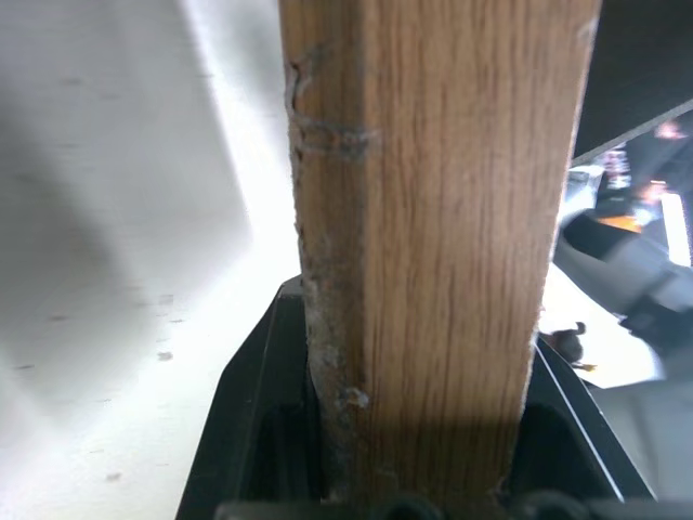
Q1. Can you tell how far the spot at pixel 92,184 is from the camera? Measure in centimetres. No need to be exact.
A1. ~12 cm.

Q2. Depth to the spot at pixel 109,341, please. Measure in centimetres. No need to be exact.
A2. ~12 cm.

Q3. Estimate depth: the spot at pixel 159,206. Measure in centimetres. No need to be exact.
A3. ~14 cm.

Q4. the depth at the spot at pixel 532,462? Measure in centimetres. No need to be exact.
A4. ~6 cm.

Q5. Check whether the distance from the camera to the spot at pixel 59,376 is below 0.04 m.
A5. Nope.

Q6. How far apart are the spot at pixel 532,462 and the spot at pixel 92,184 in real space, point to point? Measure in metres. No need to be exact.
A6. ~0.12 m.

